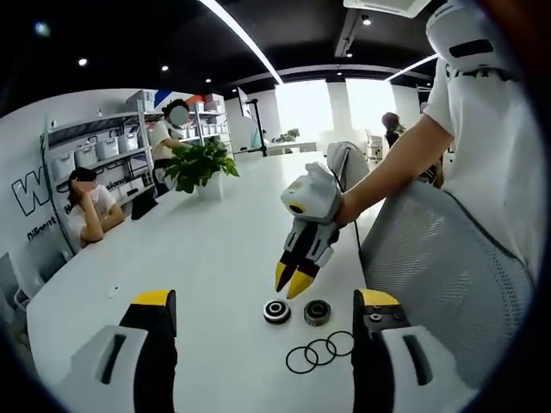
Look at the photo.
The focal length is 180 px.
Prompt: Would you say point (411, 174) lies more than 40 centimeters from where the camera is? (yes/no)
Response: No.

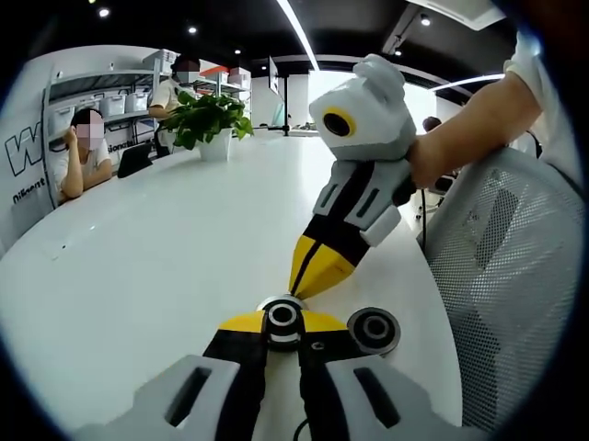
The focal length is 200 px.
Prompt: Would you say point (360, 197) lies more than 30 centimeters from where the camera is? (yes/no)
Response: No.

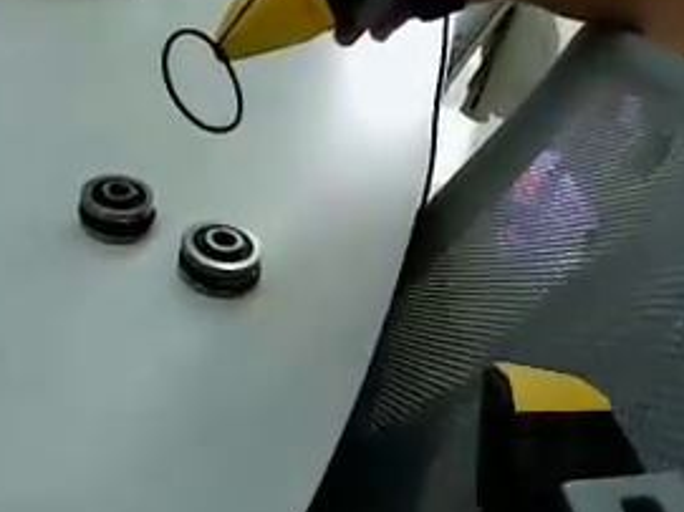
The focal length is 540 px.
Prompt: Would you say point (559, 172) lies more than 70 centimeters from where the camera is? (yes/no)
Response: No.

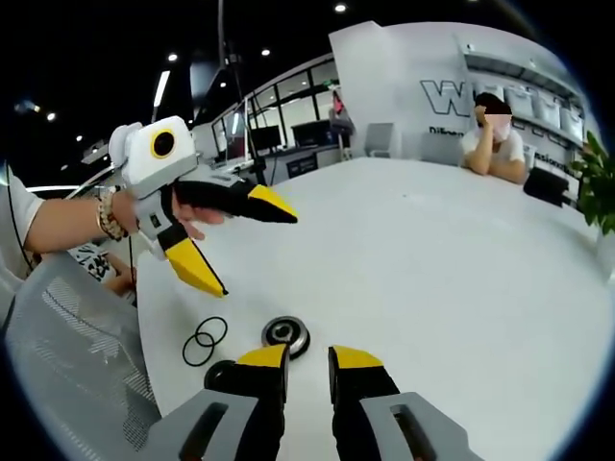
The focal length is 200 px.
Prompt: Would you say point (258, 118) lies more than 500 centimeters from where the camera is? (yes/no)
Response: No.

